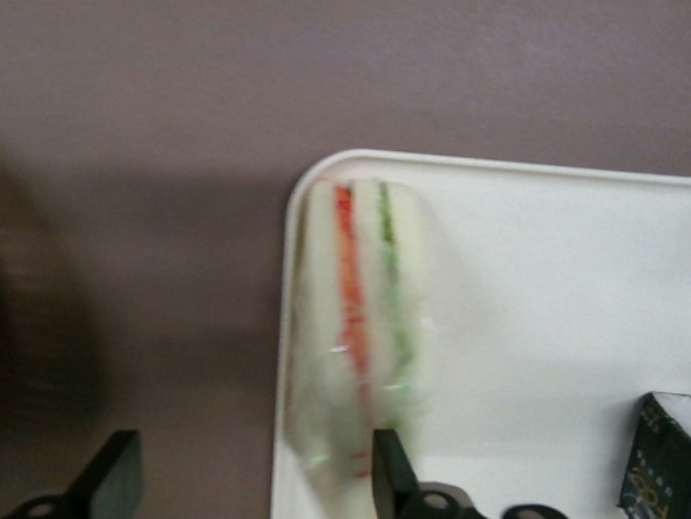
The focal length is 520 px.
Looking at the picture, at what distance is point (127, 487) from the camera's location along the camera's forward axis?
5.35 inches

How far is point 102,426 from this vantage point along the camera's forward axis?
29.3 cm

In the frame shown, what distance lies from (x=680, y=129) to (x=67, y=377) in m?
0.337

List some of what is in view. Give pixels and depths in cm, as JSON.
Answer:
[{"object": "bare worktop", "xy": [290, 54], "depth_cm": 23.8}, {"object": "sandwich", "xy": [360, 348], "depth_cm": 20.3}, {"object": "small black box", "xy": [684, 502], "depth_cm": 23.8}]

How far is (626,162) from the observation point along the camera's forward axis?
246mm

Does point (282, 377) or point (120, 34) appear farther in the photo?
point (282, 377)

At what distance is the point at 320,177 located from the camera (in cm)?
25.0

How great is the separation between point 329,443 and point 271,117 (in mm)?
149

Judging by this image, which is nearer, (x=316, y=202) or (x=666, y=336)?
(x=316, y=202)

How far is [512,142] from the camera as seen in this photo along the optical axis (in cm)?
24.5

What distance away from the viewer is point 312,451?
20.4 cm

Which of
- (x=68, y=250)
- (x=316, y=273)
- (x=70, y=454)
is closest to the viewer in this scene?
(x=316, y=273)

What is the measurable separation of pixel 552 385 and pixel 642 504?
0.242 ft

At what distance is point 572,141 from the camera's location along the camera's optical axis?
9.63 inches

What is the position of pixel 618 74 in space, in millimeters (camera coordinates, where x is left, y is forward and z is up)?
(-120, 237, 82)

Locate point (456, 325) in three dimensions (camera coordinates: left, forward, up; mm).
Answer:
(-57, 269, -34)

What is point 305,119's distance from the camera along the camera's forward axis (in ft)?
0.805

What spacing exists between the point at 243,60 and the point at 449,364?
0.182 m
